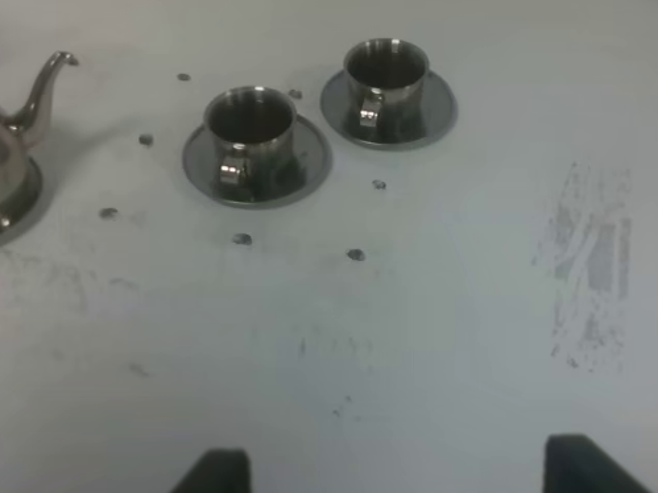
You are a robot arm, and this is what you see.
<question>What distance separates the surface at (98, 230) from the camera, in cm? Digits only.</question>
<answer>49.2</answer>
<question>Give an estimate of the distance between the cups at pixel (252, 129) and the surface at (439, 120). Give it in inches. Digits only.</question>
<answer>5.1</answer>
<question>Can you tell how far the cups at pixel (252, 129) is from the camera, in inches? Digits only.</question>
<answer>20.4</answer>
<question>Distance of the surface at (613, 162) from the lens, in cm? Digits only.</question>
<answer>52.5</answer>
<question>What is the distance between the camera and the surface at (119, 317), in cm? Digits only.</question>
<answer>44.6</answer>
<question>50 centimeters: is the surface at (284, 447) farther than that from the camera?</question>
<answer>No</answer>
